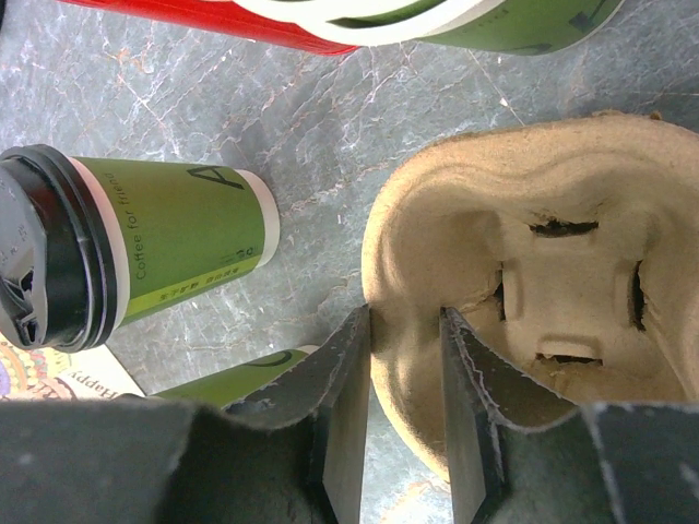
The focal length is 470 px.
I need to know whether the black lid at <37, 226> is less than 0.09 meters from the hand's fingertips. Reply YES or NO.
NO

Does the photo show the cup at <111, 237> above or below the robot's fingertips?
above

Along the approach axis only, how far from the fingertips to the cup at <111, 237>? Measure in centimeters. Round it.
4 centimeters

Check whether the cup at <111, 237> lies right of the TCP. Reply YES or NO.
NO

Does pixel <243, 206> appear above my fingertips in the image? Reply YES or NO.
YES

